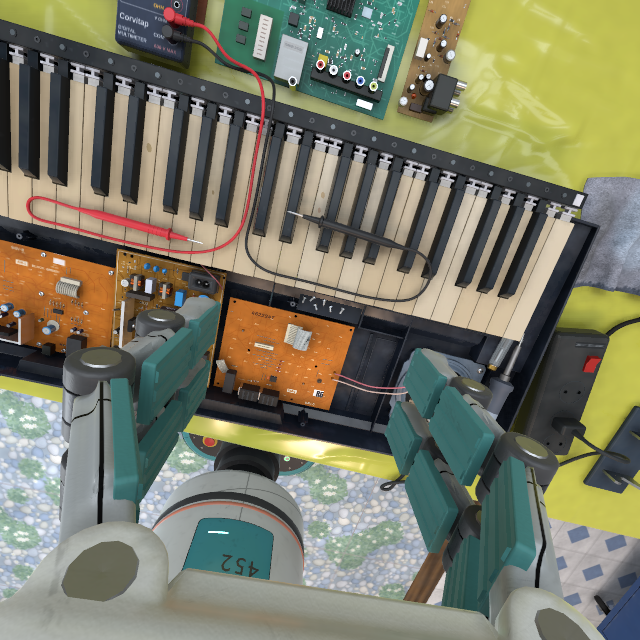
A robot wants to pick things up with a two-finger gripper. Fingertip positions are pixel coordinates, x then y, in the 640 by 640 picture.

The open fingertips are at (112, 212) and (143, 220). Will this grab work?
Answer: No

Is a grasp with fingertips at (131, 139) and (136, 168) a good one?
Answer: No

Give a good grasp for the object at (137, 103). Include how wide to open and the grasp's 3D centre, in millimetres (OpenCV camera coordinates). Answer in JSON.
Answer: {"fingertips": [[116, 146], [151, 156]], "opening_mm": 33, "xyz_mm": [-179, -162, 334]}

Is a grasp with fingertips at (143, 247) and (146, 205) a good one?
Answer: Yes

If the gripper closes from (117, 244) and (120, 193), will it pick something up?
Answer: No

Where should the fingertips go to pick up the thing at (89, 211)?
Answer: [[117, 234], [119, 203]]

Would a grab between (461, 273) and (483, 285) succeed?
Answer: No

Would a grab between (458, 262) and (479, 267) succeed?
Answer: Yes

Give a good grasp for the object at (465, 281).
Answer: [[458, 255], [482, 266]]

